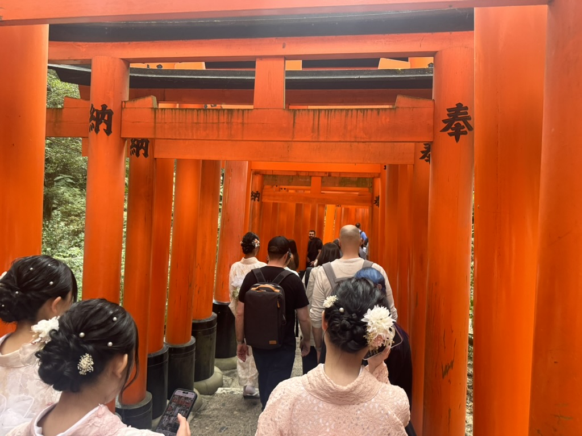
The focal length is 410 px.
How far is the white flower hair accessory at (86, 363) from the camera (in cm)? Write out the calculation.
Endpoints: (85, 353), (85, 375)
Actual size ≈ 7.3 cm
Apparent size = 375 − 353 = 22 px
Depth = focal length × actual size ÷ apparent size = 410 × 7.3 ÷ 22 = 136.0 cm
